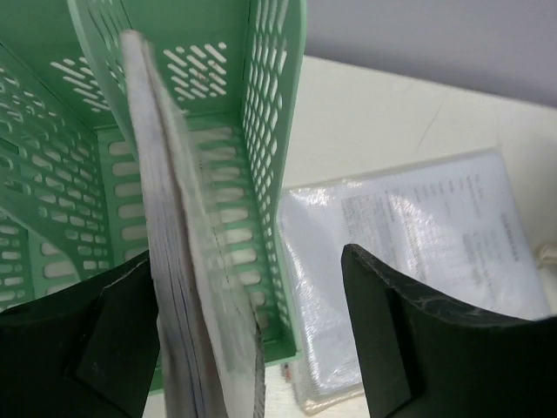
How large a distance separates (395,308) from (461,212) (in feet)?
1.265

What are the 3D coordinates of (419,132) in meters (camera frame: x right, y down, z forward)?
(0.185, -0.099, 0.425)

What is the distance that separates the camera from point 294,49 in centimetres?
13.9

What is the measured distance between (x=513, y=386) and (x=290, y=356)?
0.255 m

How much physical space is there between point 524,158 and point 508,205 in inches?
2.78

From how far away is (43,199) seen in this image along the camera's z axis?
0.240 metres

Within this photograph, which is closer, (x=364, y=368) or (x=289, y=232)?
(x=364, y=368)

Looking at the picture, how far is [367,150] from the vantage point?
0.413 m

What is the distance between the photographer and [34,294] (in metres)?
0.341

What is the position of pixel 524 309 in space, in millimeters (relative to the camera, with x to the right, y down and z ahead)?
(303, 117, 406)

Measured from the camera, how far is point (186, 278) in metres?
0.106

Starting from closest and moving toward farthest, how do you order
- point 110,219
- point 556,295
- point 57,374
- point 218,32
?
point 57,374, point 218,32, point 110,219, point 556,295

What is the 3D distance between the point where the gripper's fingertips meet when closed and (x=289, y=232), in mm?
230

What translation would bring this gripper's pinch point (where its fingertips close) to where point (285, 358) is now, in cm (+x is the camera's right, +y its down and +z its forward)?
(1.6, 10.4, 13.2)

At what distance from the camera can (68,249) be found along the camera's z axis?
0.259 m

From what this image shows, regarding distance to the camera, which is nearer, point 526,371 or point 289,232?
point 526,371

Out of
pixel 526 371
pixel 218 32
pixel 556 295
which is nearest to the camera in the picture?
pixel 526 371

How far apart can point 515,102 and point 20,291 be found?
623mm

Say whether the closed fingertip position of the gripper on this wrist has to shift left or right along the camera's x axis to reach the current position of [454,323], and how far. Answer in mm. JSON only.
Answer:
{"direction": "right", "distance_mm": 39}

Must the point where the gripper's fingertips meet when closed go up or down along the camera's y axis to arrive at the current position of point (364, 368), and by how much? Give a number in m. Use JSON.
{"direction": "down", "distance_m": 0.037}

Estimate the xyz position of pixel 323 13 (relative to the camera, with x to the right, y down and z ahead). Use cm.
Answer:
(5.7, -21.9, 37.3)

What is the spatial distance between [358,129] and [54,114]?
316 millimetres

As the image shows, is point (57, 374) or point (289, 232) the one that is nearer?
point (57, 374)

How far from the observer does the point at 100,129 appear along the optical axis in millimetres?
365

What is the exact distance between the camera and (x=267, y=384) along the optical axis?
0.359 meters

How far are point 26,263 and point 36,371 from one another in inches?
13.42

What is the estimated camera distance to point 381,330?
0.096 m
